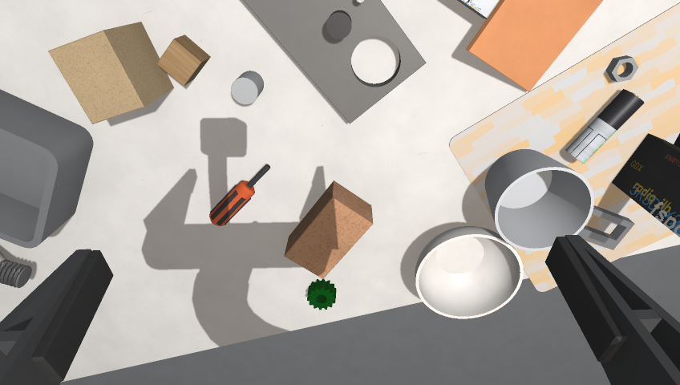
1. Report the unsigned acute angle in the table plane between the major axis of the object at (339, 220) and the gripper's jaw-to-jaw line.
Approx. 53 deg
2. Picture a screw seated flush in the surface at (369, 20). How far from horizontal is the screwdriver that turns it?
Approx. 90 deg
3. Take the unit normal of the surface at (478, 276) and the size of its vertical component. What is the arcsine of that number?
Approx. 53 deg
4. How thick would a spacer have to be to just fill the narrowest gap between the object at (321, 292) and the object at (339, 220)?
Approx. 1 inch
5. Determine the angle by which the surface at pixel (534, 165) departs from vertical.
Approx. 6 deg
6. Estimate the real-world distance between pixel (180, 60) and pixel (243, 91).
Approx. 2 inches
